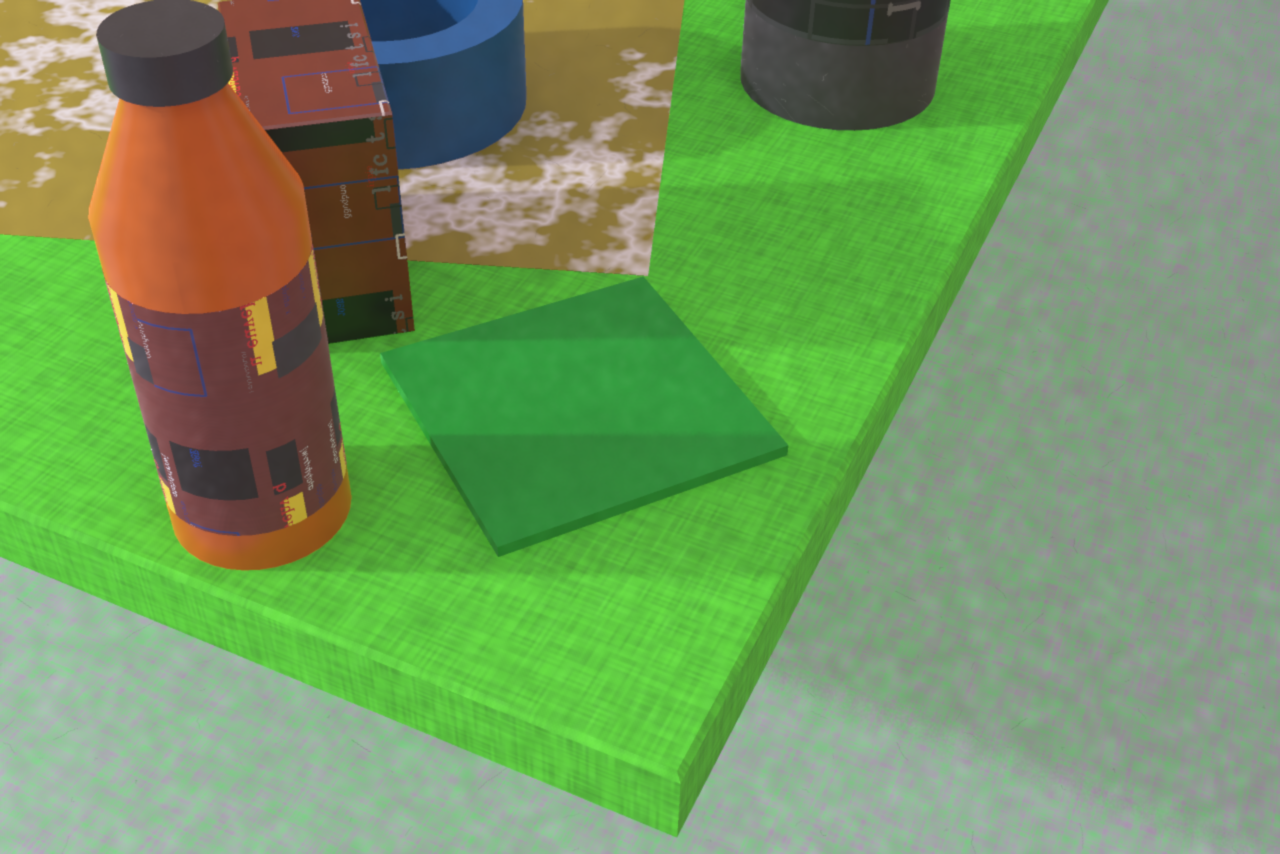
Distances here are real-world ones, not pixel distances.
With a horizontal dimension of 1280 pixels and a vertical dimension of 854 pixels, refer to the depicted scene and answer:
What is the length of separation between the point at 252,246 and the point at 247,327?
0.024 metres

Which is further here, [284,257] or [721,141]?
[721,141]

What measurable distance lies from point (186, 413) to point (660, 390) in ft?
0.539

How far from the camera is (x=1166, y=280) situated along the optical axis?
1596mm

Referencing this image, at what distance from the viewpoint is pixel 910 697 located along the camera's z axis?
117.6 centimetres

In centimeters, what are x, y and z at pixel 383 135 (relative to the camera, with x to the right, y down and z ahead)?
(-8.2, -9.3, 47.9)

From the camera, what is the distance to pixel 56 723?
44.96 inches

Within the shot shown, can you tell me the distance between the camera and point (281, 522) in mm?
438

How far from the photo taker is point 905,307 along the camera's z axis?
551 mm

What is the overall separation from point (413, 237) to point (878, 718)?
0.710 metres

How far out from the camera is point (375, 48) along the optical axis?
1.935 feet

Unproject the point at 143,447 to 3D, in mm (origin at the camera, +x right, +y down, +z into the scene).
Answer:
(-162, 7, 487)

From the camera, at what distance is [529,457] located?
1.576ft

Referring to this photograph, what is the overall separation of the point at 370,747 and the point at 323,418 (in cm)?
75.0

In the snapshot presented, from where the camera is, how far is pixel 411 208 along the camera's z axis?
59.2 cm

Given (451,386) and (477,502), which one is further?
(451,386)

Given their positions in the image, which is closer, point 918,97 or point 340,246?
point 340,246
